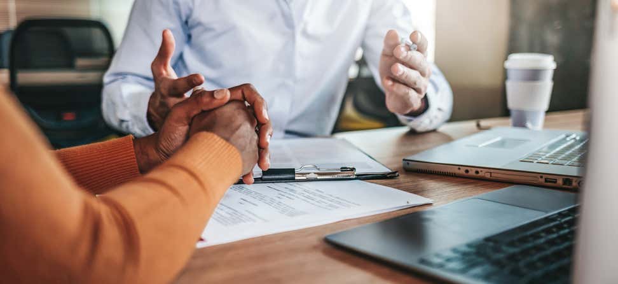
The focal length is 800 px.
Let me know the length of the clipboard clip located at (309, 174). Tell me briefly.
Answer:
11 centimetres, roughly.
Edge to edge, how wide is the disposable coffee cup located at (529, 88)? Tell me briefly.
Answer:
Probably around 7 centimetres.
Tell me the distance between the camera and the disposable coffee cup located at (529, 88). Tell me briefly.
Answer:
132 centimetres.
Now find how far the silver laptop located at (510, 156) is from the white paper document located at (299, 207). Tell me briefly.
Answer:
About 33 centimetres.
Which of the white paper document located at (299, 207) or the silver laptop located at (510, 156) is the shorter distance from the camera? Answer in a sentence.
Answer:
Pretty sure it's the white paper document.
